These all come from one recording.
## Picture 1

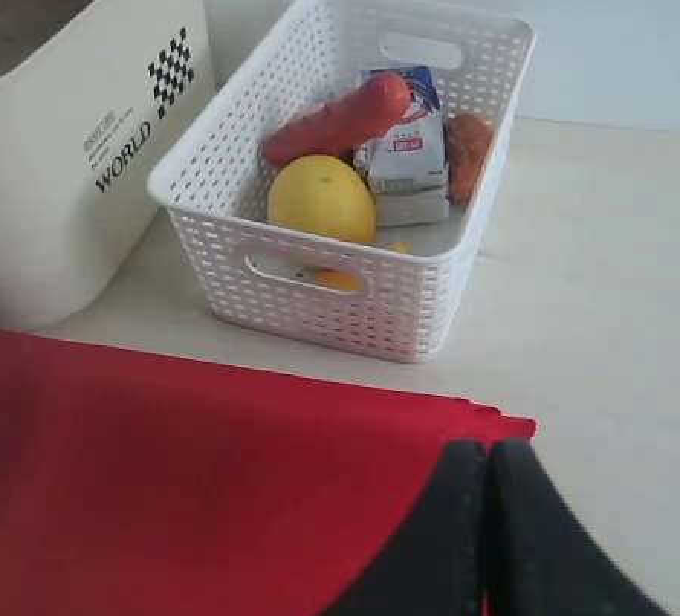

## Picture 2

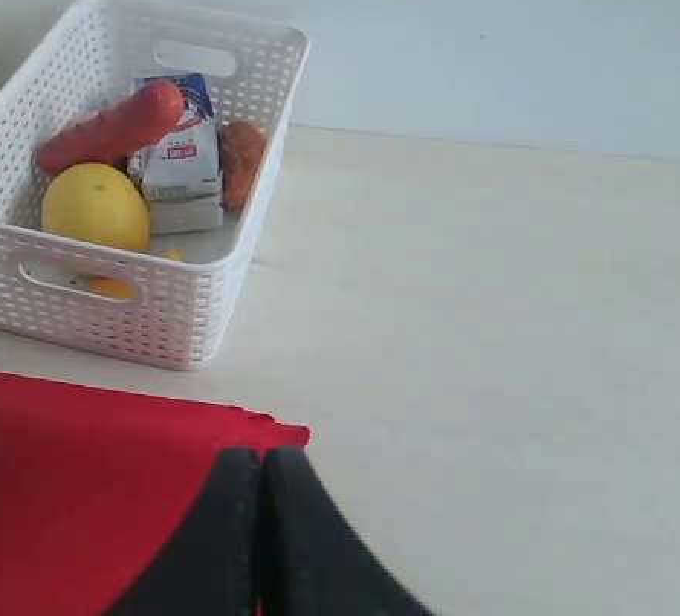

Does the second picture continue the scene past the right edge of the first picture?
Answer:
yes
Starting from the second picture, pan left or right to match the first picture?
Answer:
left
